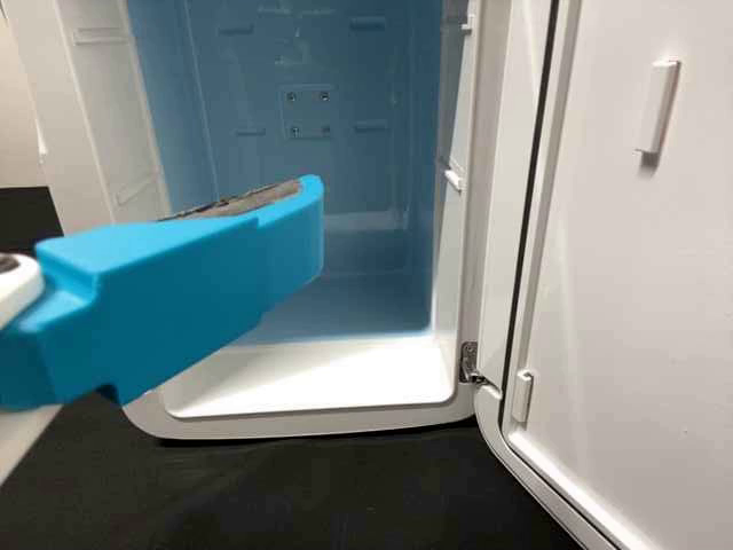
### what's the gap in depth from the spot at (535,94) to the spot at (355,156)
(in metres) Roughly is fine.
0.25 m.

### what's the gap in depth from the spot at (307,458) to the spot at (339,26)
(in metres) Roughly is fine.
0.07 m.

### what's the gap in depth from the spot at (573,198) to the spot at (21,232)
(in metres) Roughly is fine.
0.58 m.

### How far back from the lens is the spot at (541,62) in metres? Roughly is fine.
0.24 m.

